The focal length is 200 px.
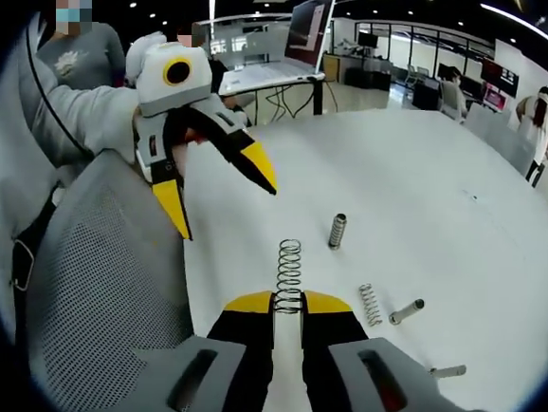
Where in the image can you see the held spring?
(289, 262)

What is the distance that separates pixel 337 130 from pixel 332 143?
0.291 ft

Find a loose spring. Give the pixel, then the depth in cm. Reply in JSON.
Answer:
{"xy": [368, 303], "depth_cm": 19.5}

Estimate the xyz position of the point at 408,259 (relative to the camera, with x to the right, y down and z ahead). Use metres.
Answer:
(0.184, 0.074, 0.226)

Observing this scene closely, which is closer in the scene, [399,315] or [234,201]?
[399,315]

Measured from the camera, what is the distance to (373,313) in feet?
0.61

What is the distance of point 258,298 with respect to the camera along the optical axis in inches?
3.92

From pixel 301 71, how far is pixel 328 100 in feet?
10.80

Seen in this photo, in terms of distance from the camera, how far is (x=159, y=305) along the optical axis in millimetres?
203

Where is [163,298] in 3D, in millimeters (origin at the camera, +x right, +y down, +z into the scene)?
(-146, 120, 215)

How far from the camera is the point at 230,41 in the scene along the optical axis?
12.300 ft

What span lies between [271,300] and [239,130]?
5.90 inches

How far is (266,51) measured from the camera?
3931 mm

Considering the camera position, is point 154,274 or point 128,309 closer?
point 128,309

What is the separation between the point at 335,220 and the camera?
22.3cm

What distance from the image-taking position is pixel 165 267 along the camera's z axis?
24.6 cm

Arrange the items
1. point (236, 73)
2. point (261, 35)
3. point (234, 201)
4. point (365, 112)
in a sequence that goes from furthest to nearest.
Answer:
point (261, 35)
point (365, 112)
point (236, 73)
point (234, 201)

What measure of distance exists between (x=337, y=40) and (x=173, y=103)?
5.96 m

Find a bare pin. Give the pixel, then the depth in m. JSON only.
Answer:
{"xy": [406, 311], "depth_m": 0.149}

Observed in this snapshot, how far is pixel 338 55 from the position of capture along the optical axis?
153.74 inches
